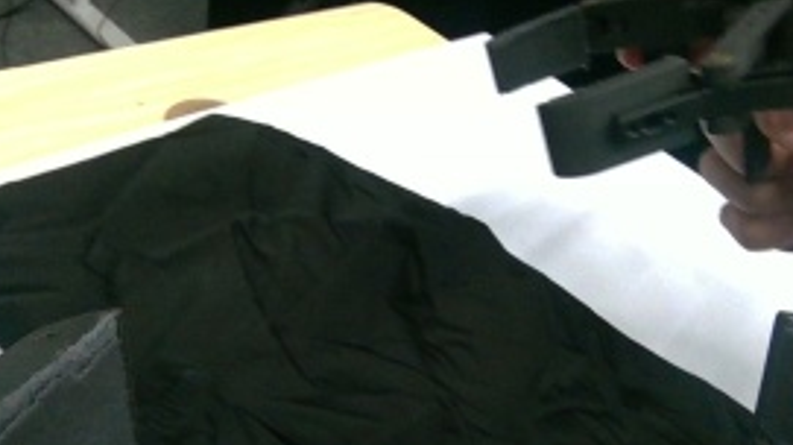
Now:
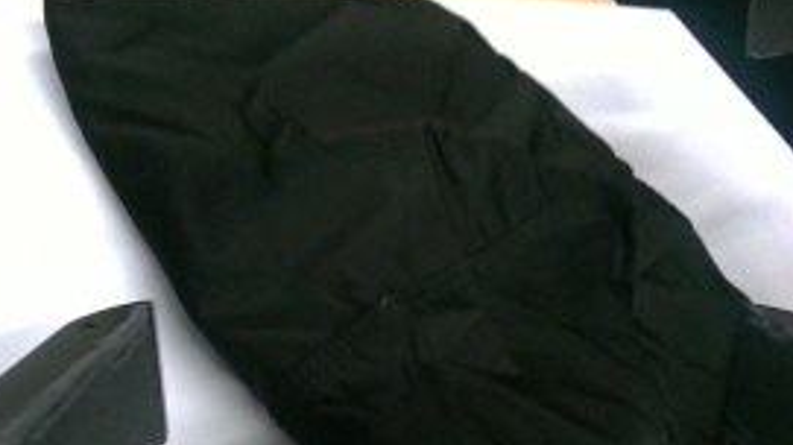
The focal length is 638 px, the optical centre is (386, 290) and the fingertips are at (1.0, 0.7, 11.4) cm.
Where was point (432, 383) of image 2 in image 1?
[238, 418]
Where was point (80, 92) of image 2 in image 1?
out of view
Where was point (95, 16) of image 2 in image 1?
out of view
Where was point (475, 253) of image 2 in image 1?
[282, 311]
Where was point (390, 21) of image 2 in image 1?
[197, 147]
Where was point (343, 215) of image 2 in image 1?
[174, 312]
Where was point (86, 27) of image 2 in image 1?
out of view
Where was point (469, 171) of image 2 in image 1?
[272, 247]
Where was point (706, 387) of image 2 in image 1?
[509, 355]
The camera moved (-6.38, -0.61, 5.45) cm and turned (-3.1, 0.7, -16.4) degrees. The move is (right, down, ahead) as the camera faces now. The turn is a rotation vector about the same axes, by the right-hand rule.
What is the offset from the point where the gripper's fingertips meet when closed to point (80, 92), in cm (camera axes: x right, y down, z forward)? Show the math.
In image 1: out of view, so can't triangulate
Estimated depth ≈ 15.6 cm
Right of the camera = (x − centre x) × depth / focal length = (80 − 386) × 15.6 / 638 = -7.5 cm
Down from the camera = (y − centre y) × depth / focal length = (92 − 290) × 15.6 / 638 = -4.8 cm
Offset = (right, down, depth) − fingertips = (-7.5, -4.8, 15.6) − (1.0, 0.7, 11.4) = (-8.5, -5.5, 4.2) cm
If I closed now, would that point be between the fingertips? no
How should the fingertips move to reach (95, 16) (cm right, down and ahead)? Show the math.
In image 1: out of view, so can't triangulate
Estimated depth ≈ 16.2 cm
Right of the camera = (x − centre x) × depth / focal length = (95 − 386) × 16.2 / 638 = -7.4 cm
Down from the camera = (y − centre y) × depth / focal length = (16 − 290) × 16.2 / 638 = -7.0 cm
Offset = (right, down, depth) − fingertips = (-7.4, -7.0, 16.2) − (1.0, 0.7, 11.4) = (-8.4, -7.7, 4.8) cm
If I closed now, would that point be between the fingertips? no
